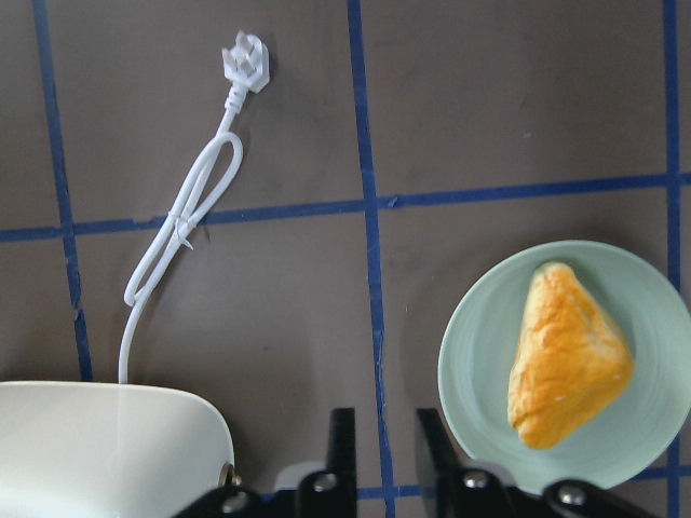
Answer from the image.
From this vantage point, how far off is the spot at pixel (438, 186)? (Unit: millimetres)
about 384mm

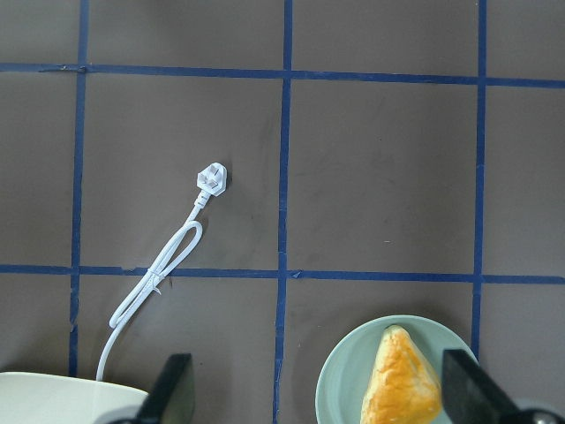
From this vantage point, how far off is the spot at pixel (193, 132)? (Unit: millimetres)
about 474mm

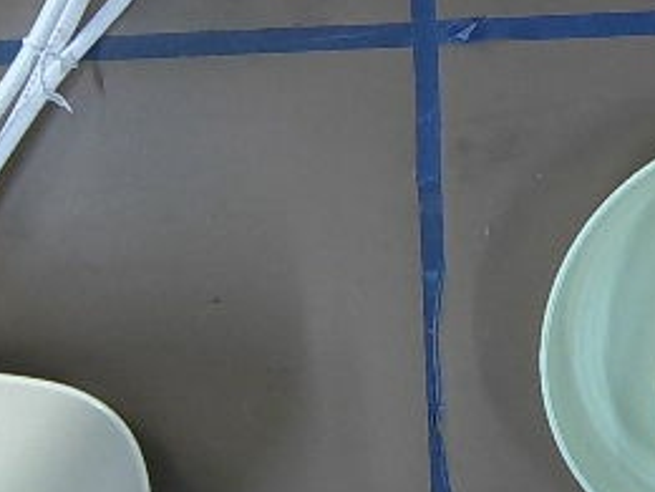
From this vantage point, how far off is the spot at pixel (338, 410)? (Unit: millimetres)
about 509mm

